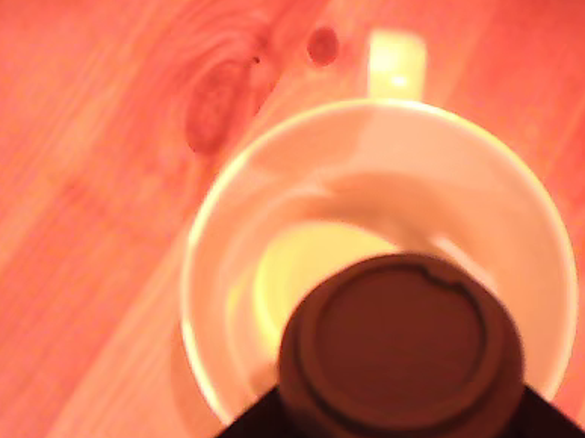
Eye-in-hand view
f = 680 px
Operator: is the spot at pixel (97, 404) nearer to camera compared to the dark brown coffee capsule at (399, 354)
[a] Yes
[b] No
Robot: b
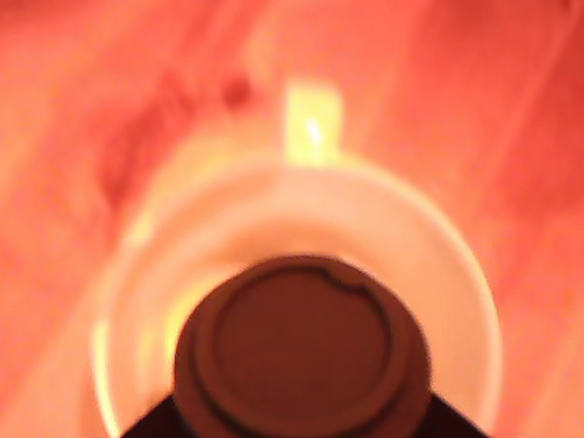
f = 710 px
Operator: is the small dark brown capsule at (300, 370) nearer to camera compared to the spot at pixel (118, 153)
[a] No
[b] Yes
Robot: b
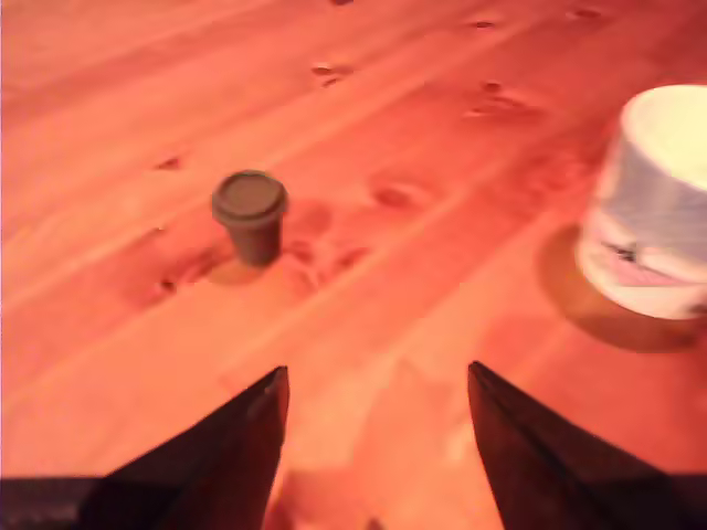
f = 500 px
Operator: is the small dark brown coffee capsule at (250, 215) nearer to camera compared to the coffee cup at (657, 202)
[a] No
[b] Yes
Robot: a
